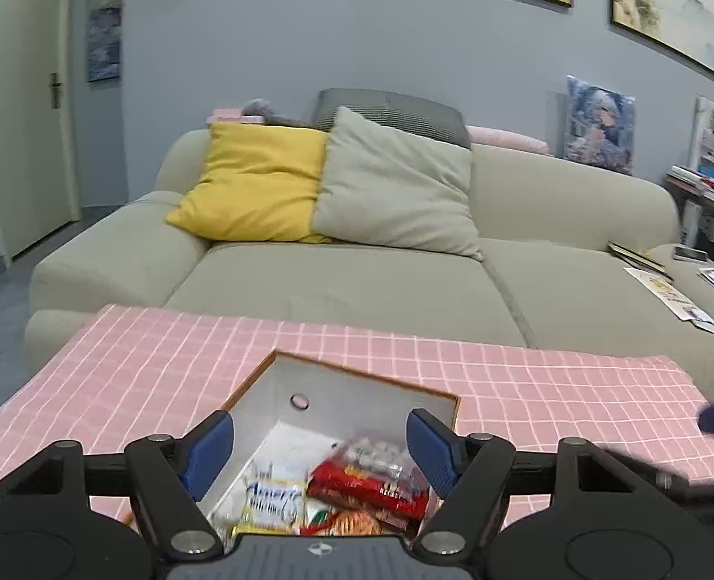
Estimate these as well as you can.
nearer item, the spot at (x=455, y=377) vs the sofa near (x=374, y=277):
The spot at (x=455, y=377)
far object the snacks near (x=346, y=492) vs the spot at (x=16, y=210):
The spot at (x=16, y=210)
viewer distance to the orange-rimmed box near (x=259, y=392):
44.5 cm
